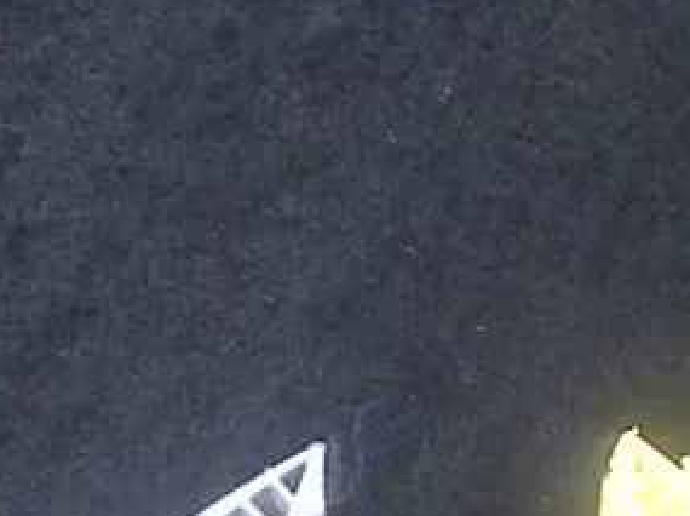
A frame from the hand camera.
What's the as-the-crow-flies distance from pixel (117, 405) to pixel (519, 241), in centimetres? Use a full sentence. A straight line from pixel (117, 405) to pixel (519, 241) would be 7.0 centimetres long.
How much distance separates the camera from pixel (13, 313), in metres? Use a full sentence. In this image, the depth of pixel (13, 313) is roughly 0.176 metres.
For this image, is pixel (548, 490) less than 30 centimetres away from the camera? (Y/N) Y
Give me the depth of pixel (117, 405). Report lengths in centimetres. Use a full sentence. Seen from the camera, pixel (117, 405) lies at a depth of 17.1 centimetres.
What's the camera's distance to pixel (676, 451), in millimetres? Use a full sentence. Along the camera's viewing axis, pixel (676, 451) is 171 millimetres out.
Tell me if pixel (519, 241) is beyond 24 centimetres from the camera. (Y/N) N
